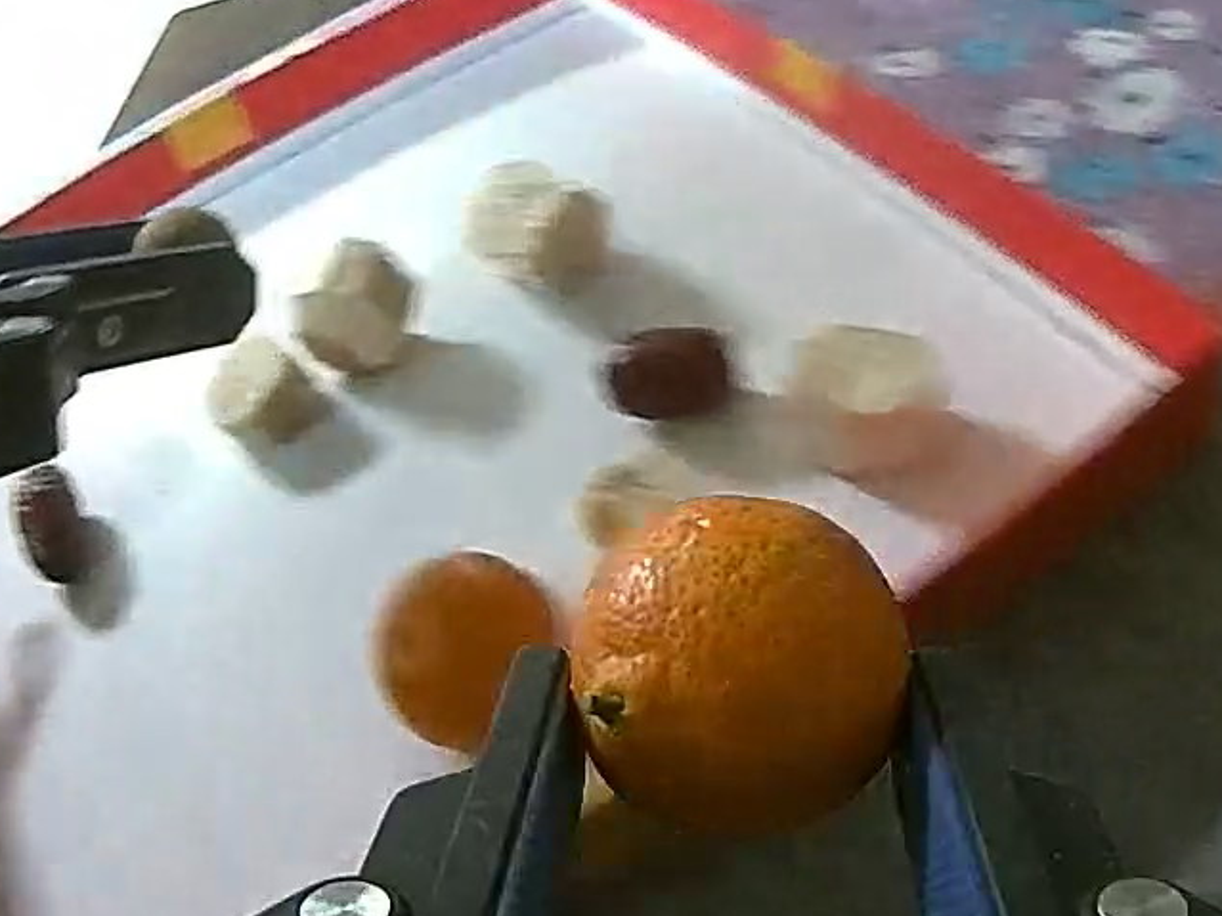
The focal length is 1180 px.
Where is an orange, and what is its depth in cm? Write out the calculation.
Position in the image: (742, 647)
Edges: (572, 665), (907, 665)
Span in pixels = 907 − 572 = 335 px
Physical span ≈ 3.1 cm
Depth = focal length × physical span / span in pixels = 1180 × 3.1 / 335 = 10.9 cm
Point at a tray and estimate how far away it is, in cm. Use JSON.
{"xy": [115, 767], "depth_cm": 20.6}
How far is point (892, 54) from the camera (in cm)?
33.7
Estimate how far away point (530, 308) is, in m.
0.274
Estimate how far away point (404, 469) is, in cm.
24.6
